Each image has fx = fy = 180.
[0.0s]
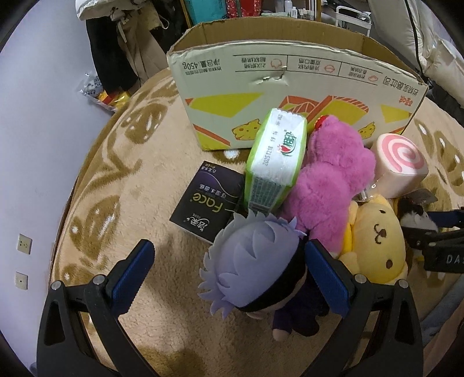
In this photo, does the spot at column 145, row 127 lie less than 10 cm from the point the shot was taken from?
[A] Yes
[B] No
[B] No

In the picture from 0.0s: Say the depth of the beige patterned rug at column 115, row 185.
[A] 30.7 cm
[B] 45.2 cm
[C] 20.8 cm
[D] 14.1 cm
[C] 20.8 cm

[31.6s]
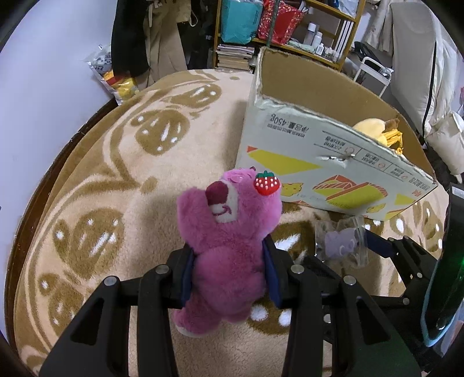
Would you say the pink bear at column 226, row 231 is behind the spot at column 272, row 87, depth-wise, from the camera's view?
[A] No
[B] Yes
[A] No

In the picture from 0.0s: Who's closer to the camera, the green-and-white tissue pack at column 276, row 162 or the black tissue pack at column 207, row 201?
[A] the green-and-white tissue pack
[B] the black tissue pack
[A] the green-and-white tissue pack

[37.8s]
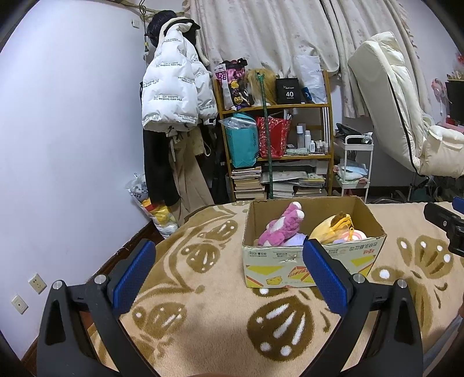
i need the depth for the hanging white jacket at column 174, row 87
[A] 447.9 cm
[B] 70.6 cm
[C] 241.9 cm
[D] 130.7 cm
[B] 70.6 cm

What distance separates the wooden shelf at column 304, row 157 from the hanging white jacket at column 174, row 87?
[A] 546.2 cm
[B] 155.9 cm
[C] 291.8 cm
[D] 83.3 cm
[D] 83.3 cm

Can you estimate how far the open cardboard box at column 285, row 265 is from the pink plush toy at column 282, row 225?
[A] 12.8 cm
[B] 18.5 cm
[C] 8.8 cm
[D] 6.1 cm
[C] 8.8 cm

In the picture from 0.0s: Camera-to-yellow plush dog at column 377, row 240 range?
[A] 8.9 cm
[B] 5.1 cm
[A] 8.9 cm

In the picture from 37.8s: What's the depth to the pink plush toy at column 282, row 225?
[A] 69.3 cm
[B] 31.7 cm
[B] 31.7 cm

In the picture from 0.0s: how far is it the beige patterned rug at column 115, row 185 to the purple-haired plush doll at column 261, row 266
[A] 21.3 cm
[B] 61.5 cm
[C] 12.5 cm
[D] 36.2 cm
[A] 21.3 cm

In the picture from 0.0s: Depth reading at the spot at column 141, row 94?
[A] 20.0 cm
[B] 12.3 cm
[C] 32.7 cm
[C] 32.7 cm

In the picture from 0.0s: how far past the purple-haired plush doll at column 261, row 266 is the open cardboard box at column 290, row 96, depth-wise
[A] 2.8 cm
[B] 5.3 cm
[A] 2.8 cm

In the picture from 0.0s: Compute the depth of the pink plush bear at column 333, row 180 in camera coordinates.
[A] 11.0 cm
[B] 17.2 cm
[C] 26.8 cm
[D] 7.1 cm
[A] 11.0 cm

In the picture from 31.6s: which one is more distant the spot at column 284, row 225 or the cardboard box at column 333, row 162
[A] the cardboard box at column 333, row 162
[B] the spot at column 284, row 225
[B] the spot at column 284, row 225

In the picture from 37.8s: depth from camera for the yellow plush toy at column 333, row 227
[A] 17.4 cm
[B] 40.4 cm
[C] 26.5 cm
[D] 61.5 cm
[C] 26.5 cm

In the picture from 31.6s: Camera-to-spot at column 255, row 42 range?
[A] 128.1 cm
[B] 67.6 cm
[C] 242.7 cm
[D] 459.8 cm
[B] 67.6 cm

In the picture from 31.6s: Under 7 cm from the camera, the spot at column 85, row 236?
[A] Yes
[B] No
[B] No

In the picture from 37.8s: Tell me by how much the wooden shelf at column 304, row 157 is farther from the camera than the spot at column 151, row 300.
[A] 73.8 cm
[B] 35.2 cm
[A] 73.8 cm

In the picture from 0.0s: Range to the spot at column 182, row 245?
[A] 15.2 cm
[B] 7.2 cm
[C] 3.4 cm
[A] 15.2 cm

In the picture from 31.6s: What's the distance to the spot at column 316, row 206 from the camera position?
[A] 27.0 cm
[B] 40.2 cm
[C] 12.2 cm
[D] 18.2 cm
[D] 18.2 cm

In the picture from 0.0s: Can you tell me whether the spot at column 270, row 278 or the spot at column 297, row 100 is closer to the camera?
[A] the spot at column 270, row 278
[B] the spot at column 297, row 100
[A] the spot at column 270, row 278

